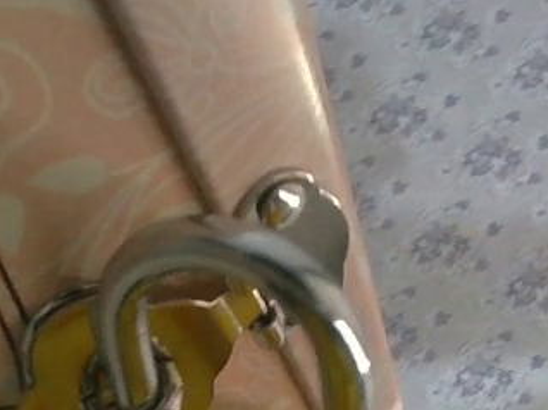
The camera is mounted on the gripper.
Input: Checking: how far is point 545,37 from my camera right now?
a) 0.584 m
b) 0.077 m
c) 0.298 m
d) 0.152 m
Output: a
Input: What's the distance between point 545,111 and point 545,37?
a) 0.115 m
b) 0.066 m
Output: b
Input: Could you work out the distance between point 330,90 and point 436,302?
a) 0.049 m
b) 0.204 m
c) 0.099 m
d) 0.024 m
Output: b
